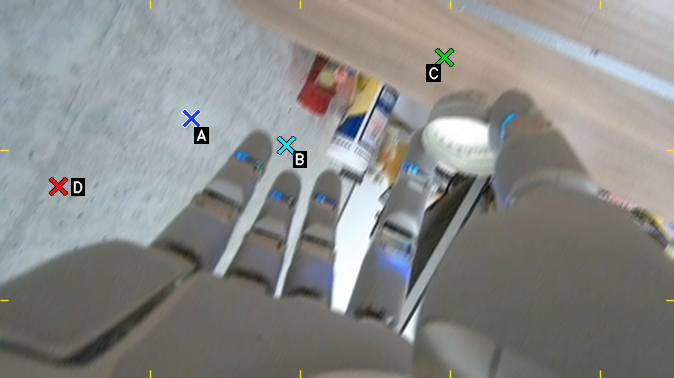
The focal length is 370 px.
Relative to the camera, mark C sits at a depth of 411 mm.
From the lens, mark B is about 1043 mm away.
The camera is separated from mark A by 640 mm.
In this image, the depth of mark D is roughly 470 mm.
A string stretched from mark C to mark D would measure 467 mm.
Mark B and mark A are 415 mm apart.
